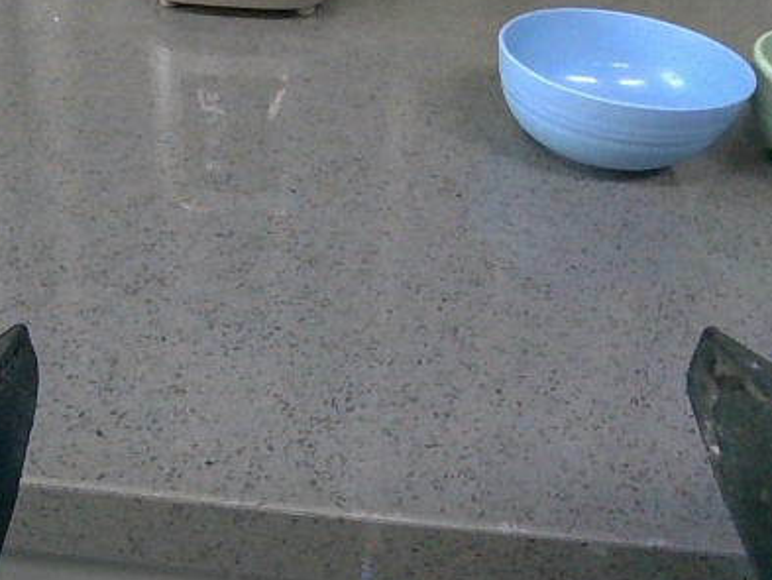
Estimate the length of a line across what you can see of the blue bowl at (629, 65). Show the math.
Physical span ≈ 11.7 cm
Edge pixels: (499, 71), (740, 111)
Span in pixels = √((740 - 499)² + (111 - 71)²) = 244 px
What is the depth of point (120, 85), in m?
0.501
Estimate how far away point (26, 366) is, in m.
0.097
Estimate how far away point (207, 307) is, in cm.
32.3
